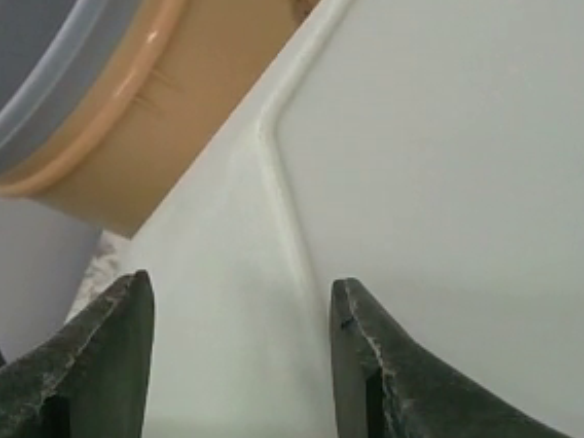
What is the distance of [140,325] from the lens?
0.140 metres

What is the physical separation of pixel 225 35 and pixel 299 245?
30.9cm

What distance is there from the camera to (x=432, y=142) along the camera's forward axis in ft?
0.535

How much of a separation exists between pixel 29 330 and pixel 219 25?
54.1 centimetres

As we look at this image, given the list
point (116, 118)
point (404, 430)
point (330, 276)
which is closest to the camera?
point (404, 430)

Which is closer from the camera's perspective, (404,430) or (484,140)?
(404,430)

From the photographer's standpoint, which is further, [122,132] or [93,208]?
[93,208]

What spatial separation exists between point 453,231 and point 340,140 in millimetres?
28

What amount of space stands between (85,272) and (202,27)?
52.7cm

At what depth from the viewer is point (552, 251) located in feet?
0.530

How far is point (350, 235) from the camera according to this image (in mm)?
155

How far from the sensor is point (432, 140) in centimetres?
16.3

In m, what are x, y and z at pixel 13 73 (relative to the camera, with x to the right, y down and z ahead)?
(-0.204, -0.107, 0.579)

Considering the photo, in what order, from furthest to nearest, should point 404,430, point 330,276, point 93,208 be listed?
point 93,208
point 330,276
point 404,430

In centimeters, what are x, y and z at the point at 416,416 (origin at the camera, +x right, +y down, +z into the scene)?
(1.3, 2.0, 8.4)

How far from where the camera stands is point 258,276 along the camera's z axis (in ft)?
0.513

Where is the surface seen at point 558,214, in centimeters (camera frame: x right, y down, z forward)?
(5.3, -0.1, 16.3)

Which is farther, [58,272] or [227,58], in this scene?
[58,272]

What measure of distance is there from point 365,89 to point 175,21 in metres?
0.269

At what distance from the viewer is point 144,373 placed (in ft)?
0.468

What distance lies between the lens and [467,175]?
0.532 ft

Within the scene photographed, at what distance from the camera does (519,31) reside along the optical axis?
17.5 centimetres

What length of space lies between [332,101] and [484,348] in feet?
0.186
